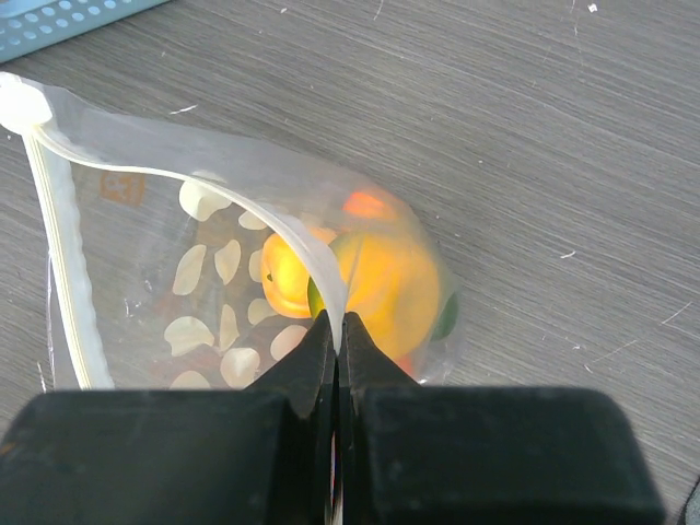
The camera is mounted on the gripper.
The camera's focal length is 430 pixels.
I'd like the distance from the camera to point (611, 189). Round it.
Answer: 13 in from the camera.
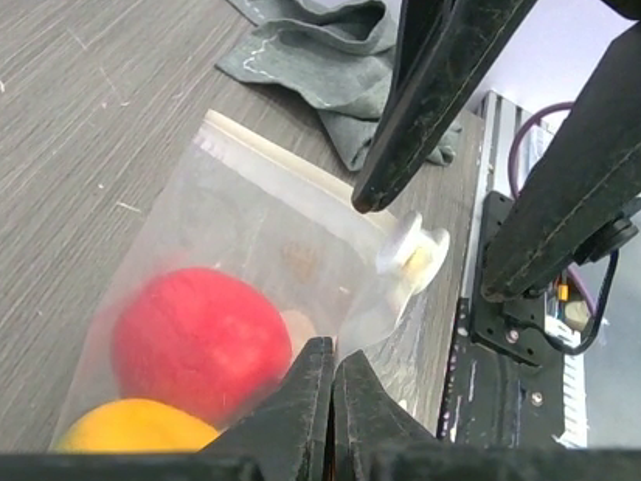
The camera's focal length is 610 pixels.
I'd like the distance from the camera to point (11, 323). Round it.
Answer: 14 in from the camera.
